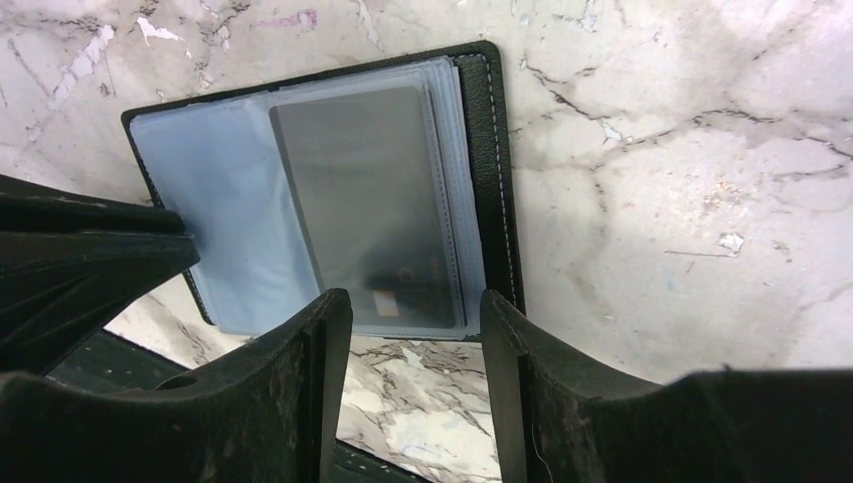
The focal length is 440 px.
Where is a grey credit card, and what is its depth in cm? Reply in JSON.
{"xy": [356, 141], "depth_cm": 14.1}
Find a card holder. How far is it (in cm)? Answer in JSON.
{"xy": [472, 180], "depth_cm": 14.1}
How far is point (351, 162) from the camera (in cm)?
14.5
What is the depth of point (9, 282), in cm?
12.7
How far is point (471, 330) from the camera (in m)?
0.162
